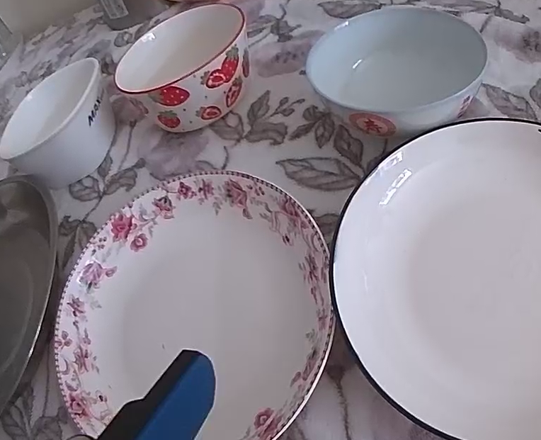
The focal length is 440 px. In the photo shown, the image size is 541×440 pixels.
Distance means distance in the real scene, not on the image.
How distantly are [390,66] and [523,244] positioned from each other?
0.497ft

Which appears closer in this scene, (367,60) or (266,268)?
(266,268)

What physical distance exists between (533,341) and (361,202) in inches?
4.47

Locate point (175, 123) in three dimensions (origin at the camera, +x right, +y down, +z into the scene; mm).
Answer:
(-76, -72, 326)

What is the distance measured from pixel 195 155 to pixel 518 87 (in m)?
0.246

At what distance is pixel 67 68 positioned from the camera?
1.221 ft

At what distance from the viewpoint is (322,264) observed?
214 millimetres

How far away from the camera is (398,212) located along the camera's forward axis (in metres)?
0.227

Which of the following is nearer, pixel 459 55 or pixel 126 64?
pixel 459 55

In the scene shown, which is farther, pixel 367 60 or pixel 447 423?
pixel 367 60

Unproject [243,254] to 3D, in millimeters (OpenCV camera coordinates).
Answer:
(-16, 20, 258)

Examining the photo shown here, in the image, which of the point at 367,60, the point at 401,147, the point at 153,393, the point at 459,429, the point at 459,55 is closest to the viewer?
the point at 153,393

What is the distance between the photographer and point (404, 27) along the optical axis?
27.7 centimetres

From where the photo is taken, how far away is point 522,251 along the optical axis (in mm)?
204

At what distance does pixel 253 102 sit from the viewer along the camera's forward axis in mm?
341

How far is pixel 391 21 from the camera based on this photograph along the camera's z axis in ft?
0.914

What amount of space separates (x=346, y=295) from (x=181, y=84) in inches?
7.27

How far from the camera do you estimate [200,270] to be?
10.35 inches

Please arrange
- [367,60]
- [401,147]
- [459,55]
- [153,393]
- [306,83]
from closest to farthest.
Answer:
[153,393] → [401,147] → [459,55] → [367,60] → [306,83]

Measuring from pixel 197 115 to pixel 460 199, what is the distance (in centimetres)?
19.8

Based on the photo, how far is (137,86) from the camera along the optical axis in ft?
1.126

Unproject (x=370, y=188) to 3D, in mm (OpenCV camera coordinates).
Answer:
(52, -17, 224)

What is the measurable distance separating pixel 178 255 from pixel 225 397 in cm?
9.7
